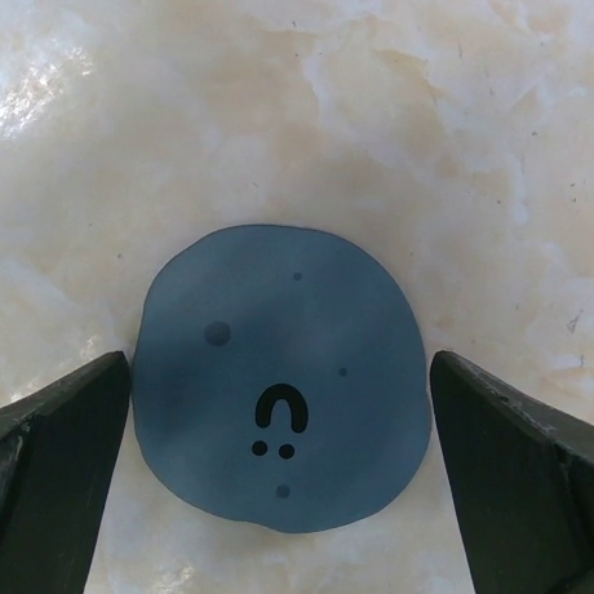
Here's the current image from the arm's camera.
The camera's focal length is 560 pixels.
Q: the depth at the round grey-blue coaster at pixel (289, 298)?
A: 14.7 centimeters
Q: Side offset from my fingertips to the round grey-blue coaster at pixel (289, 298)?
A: right: 0.3 centimeters
